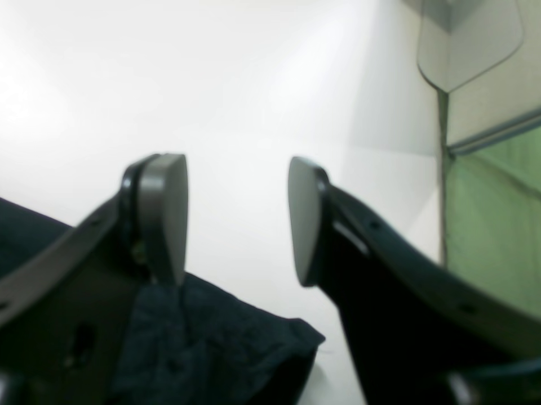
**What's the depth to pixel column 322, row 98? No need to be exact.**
14 inches

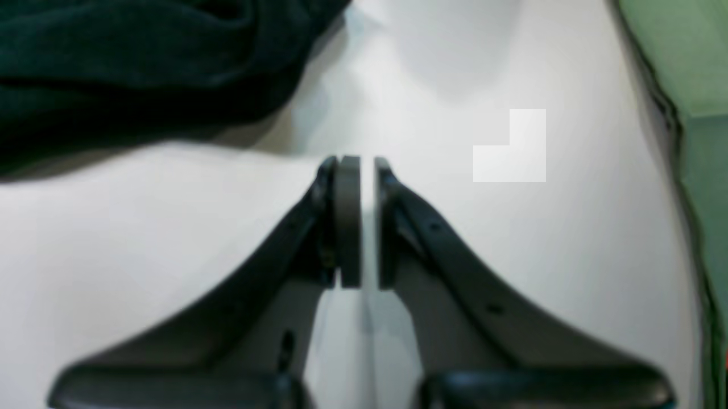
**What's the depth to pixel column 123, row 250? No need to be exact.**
4 inches

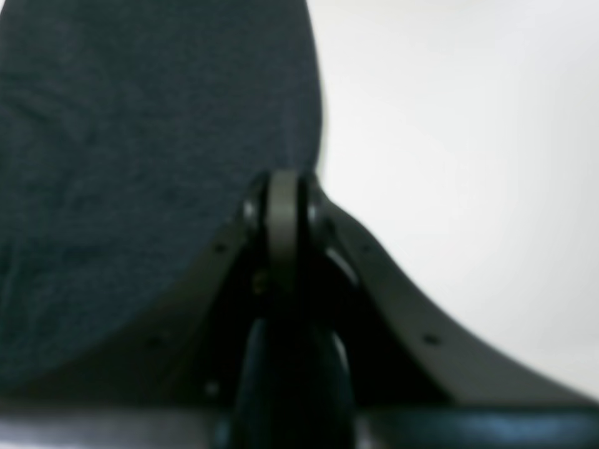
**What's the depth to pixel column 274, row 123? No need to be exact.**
5 inches

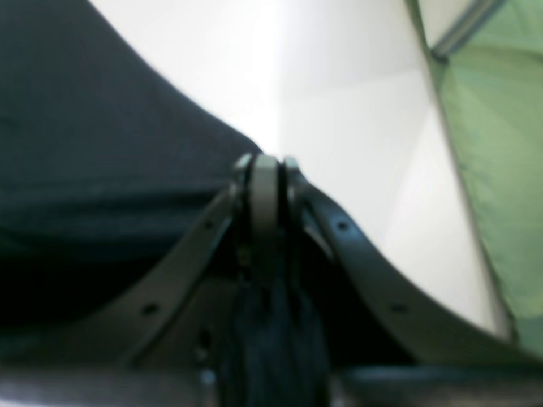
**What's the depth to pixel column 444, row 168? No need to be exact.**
11 inches

